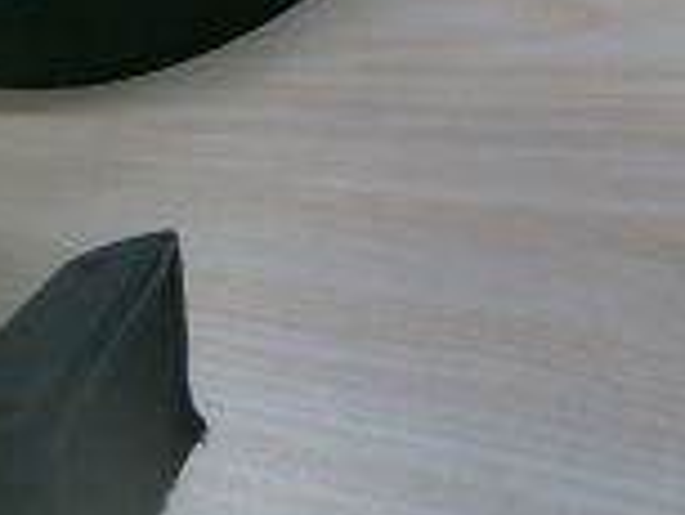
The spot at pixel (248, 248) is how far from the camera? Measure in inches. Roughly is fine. 7 inches
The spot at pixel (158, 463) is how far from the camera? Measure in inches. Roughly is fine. 4 inches
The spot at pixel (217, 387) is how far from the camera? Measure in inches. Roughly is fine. 7 inches
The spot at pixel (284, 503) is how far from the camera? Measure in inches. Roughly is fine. 6 inches
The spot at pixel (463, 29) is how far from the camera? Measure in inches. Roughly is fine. 8 inches
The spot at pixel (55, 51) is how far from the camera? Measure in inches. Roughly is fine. 8 inches
